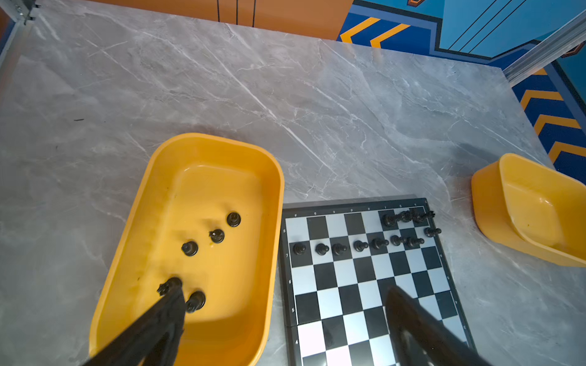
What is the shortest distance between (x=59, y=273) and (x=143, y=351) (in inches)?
11.34

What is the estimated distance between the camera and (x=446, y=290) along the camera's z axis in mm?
340

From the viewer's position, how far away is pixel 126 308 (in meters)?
0.224

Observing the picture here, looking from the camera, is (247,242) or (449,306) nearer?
(247,242)

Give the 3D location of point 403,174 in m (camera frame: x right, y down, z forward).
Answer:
(0.215, -0.015, 0.416)

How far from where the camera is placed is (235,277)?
11.00 inches

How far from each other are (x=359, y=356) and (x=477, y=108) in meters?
0.611

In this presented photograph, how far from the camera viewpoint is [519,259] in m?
0.421

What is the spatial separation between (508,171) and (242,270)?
0.562 metres

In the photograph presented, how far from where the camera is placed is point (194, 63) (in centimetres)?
37.6

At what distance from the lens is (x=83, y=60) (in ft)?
1.068

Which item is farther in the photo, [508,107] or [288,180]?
[508,107]

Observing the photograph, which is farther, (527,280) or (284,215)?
(527,280)

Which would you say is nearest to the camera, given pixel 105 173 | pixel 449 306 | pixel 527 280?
pixel 105 173

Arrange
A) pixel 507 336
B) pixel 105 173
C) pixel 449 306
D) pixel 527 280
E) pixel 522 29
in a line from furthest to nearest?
pixel 522 29, pixel 527 280, pixel 507 336, pixel 449 306, pixel 105 173

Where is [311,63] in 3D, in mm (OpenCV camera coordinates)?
(40, -243, 452)

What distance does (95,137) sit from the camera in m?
0.294

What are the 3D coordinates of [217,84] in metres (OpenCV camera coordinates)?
(-0.138, -0.168, 0.375)

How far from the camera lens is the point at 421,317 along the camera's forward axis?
75 mm

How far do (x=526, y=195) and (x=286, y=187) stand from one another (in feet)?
1.781

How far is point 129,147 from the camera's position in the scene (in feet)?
0.989

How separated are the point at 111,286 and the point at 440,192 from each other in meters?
0.526

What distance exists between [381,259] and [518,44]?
72.6 centimetres
